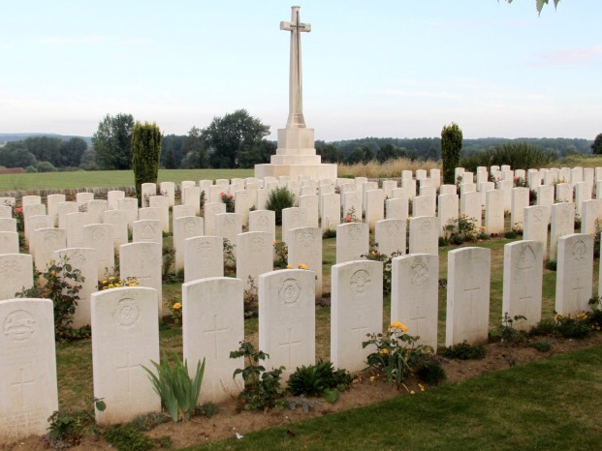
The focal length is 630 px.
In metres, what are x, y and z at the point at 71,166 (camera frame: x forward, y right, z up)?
(65.36, -24.22, 6.19)

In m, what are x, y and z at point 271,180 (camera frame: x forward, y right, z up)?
(17.93, -0.84, 1.29)

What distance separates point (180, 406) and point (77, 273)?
290cm

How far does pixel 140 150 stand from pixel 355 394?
48.3ft

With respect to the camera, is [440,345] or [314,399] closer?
[314,399]

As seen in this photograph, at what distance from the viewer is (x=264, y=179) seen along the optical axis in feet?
60.9

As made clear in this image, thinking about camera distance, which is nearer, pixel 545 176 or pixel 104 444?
pixel 104 444

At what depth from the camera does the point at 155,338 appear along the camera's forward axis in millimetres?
4883

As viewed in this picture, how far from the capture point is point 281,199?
1583 centimetres

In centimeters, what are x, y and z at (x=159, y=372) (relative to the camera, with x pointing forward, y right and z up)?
(481, -108, -112)

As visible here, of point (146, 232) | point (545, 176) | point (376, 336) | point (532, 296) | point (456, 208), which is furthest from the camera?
point (545, 176)

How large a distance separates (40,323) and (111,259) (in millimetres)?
4661

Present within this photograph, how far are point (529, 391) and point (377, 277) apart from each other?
156 centimetres

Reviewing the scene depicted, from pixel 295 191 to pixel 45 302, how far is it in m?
12.5

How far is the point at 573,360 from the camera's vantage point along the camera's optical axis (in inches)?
239

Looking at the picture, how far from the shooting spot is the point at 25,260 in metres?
6.98

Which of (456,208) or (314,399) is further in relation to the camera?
(456,208)

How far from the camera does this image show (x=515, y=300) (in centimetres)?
664

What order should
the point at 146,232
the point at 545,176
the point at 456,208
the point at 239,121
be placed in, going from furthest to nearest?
the point at 239,121, the point at 545,176, the point at 456,208, the point at 146,232

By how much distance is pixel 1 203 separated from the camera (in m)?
15.4

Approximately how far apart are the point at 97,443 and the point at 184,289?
50.0 inches

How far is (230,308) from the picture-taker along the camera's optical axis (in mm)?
5157

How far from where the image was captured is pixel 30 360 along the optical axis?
14.6 feet
